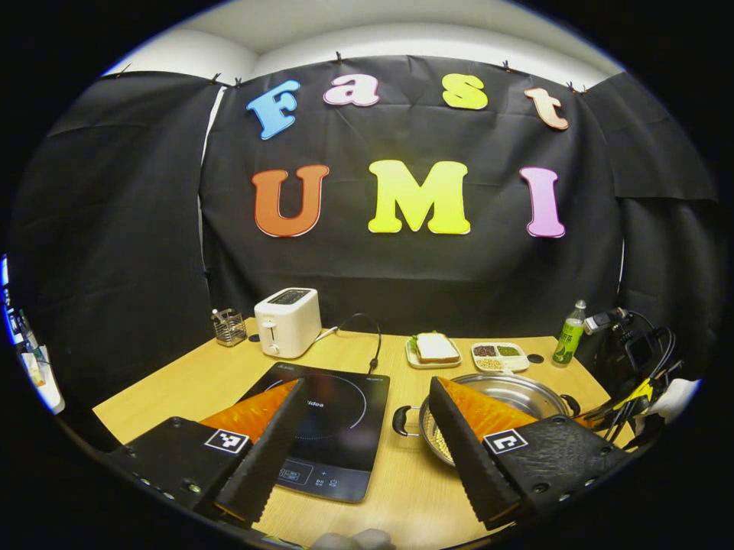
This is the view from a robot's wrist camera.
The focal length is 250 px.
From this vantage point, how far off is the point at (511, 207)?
66.2 cm

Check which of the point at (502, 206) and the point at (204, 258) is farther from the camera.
the point at (204, 258)

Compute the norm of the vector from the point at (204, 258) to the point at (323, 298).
51.9 cm

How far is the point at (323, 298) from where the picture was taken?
81.3 cm

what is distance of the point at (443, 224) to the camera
71.7 cm

